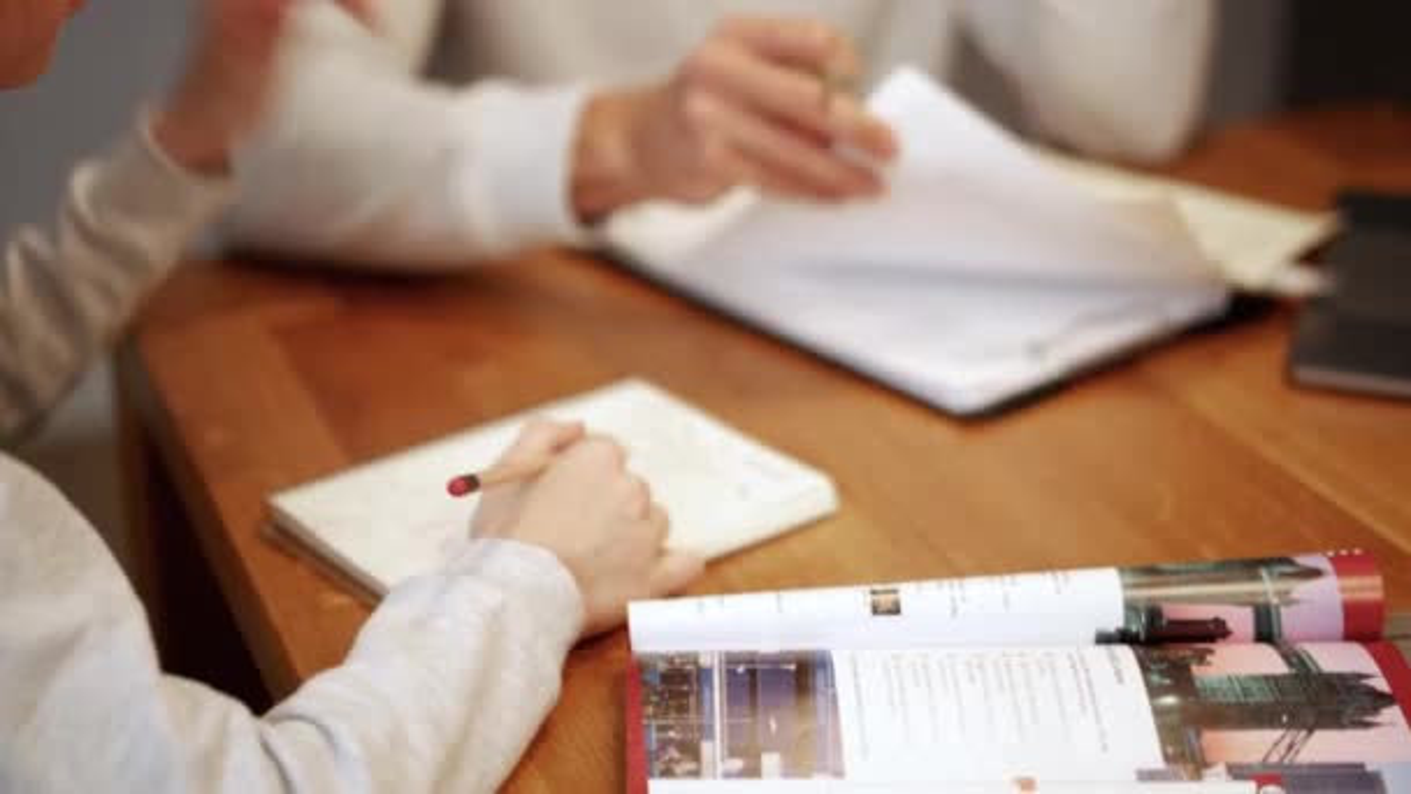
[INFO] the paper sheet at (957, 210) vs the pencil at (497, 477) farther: The paper sheet.
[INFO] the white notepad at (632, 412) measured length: 24 cm.
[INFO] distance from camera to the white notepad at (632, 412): 113 cm.
